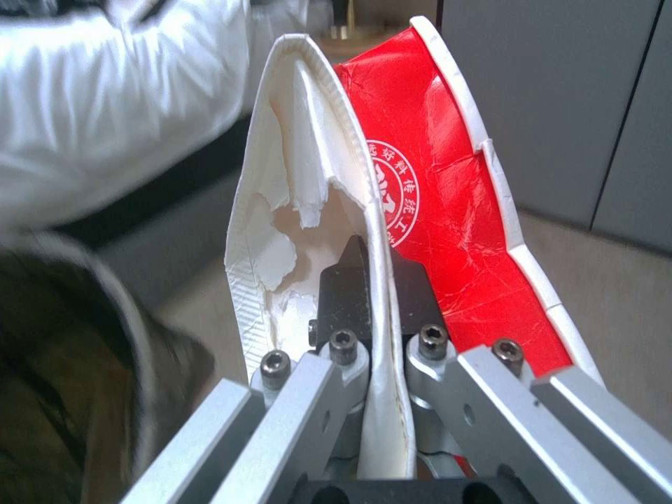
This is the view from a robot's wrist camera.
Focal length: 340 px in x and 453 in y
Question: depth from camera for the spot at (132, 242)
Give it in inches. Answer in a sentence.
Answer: Measured from the camera, the spot at (132, 242) is 36.3 inches away.

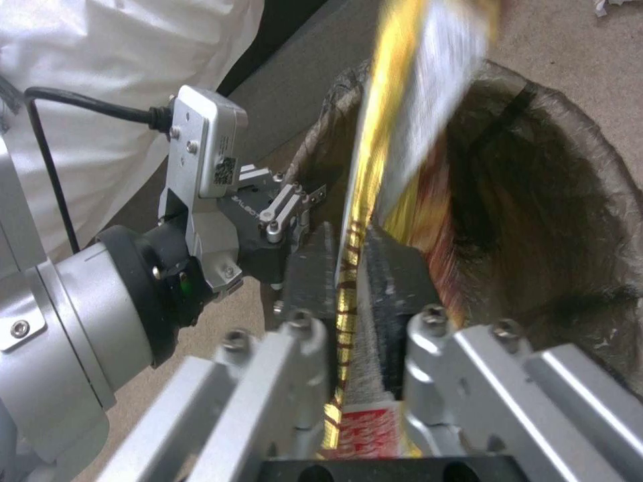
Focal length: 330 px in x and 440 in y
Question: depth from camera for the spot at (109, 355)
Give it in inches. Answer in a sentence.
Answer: Measured from the camera, the spot at (109, 355) is 7.8 inches away.

